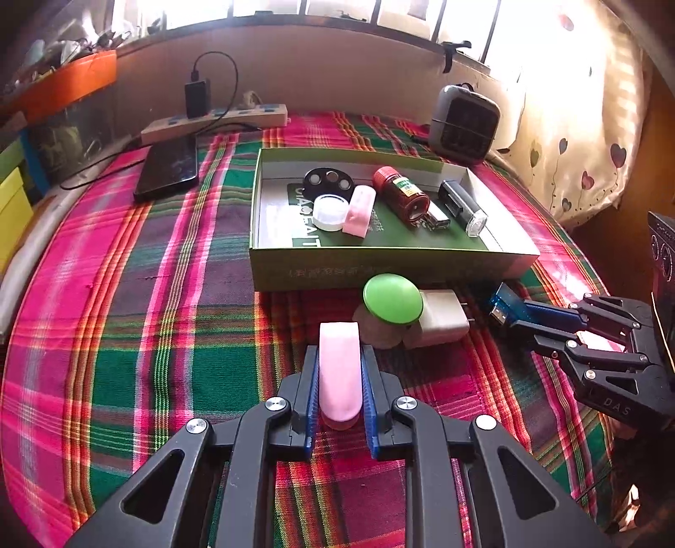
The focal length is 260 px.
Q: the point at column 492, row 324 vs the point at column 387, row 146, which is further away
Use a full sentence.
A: Measured from the camera, the farther of the point at column 492, row 324 and the point at column 387, row 146 is the point at column 387, row 146.
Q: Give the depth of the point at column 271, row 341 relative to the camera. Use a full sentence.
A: In camera coordinates, the point at column 271, row 341 has a depth of 14 cm.
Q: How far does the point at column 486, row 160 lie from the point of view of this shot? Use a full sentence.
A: The distance from the camera to the point at column 486, row 160 is 44 cm.
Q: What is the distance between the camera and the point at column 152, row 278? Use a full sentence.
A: The point at column 152, row 278 lies at roughly 15 cm from the camera.
